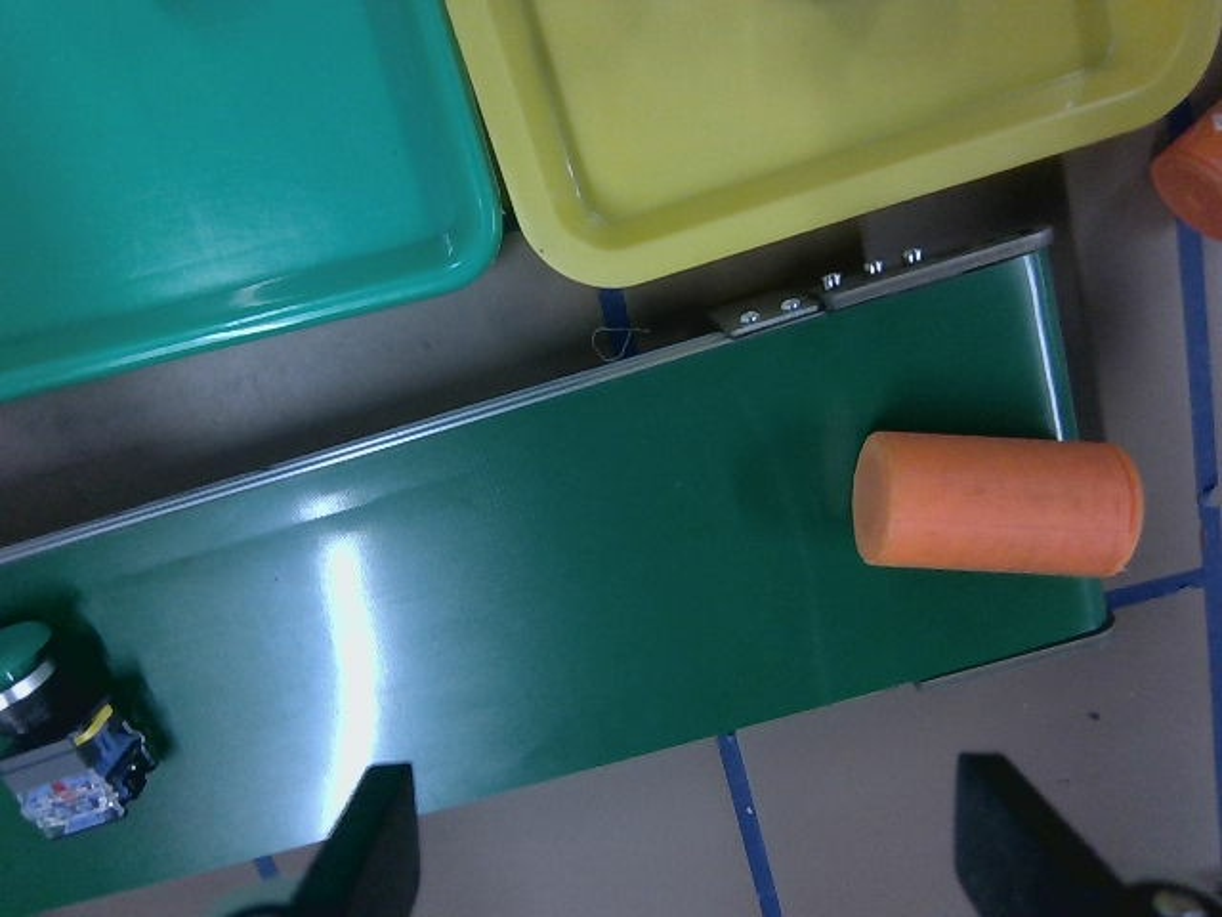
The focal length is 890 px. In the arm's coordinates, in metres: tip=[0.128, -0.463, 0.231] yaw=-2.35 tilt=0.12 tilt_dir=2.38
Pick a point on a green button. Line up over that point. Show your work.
Green button: pixel (23, 640)
Going straight down, the gripper lands at: (646, 509)
Offset right in the image ≈ -0.229 m
Offset up in the image ≈ -0.041 m
Image right, in the arm's axes = (cos(yaw), sin(yaw)) = (cos(-2.35), sin(-2.35)) = (-0.703, -0.711)
Image up, in the arm's axes = (-sin(yaw), cos(yaw)) = (0.711, -0.703)
Move = offset right × image right + offset up × image up = -0.229 × (-0.703, -0.711) + (-0.041) × (0.711, -0.703) = (0.132, 0.192) m
Goal = tip + move = (0.128, -0.463) + (0.132, 0.192) = (0.260, -0.271) m
Length of the move = √(0.132² + 0.192²) = 0.233 m
Lined up before the move (within 0.02 m)? 0.233 ≥ 0.02, so no
